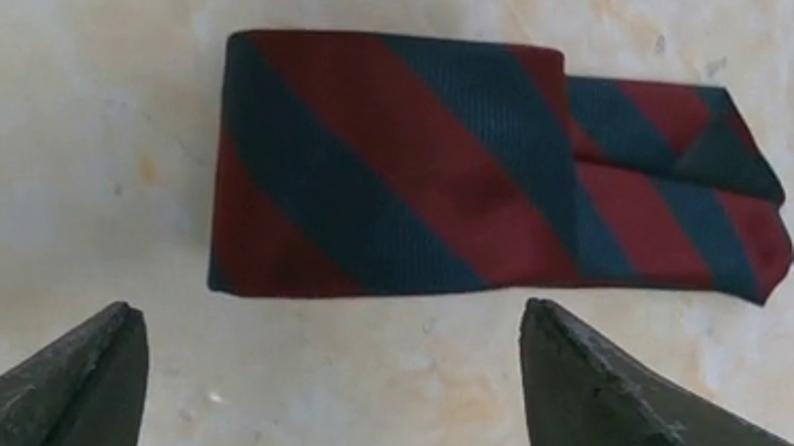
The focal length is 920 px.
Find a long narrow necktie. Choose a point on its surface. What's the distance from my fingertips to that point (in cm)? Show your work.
Where the fingertips would meet: pixel (332, 322), depth: about 14.9 cm
Long narrow necktie: pixel (440, 168), depth: about 19.4 cm
Ahead = object depth - fingertip depth = 19.4 - 14.9 = 4.5 cm
Right of the fingertips: about 2.1 cm
Down from the fingertips: about -2.6 cm
Straight-line distance = sqrt(ahead^2 + right^2 + down^2) = sqrt(4.5^2 + 2.1^2 + (-2.6)^2) = 5.6 cm
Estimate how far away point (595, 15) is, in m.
0.284
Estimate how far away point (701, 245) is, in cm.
28.7
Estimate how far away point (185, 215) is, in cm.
23.3
